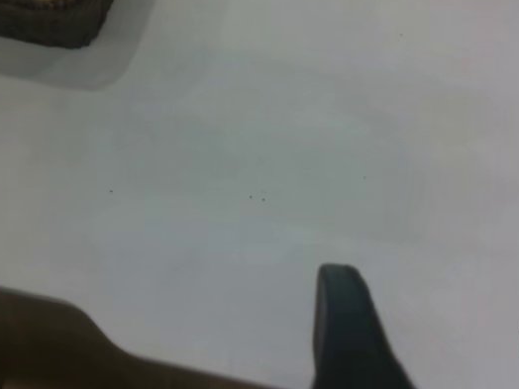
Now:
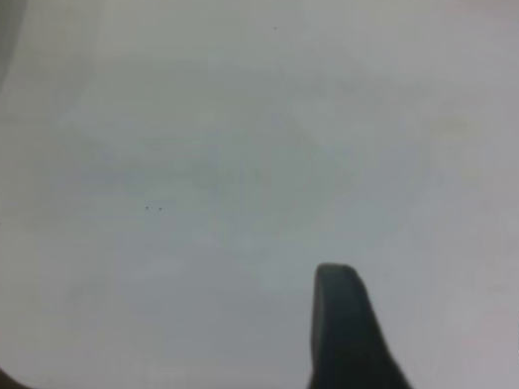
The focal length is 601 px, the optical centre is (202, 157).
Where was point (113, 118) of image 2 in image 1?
[229, 106]
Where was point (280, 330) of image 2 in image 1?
hidden
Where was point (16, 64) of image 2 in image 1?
[144, 45]
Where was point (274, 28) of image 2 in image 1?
[403, 34]
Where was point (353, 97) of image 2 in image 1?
[479, 113]
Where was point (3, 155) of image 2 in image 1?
[123, 129]
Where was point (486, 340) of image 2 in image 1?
out of view
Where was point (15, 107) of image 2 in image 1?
[138, 85]
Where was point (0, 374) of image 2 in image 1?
[98, 332]
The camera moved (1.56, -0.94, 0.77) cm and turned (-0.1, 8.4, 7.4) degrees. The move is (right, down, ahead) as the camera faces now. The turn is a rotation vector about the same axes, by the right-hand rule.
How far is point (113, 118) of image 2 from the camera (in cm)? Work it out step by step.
In image 1: (229, 106)
Lens distortion: small
Corrected for the turn = (229, 106) rotated by (0.1, -8.4, -7.4) degrees = (134, 107)
Parallax in x = 134 - 113 = 21 px
Pixels from centre = 134 - 202 = -68 px
Depth = (focal length * move right - pixels from centre * move ahead) / parallax = (601 * 1.56 - (-68) * 0.77) / 21 = (937.56 - (-52.36)) / 21 = 989.92 / 21 = 47.1 cm
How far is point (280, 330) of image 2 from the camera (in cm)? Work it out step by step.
In image 1: hidden, so can't triangulate
Depth ~ 41.2 cm
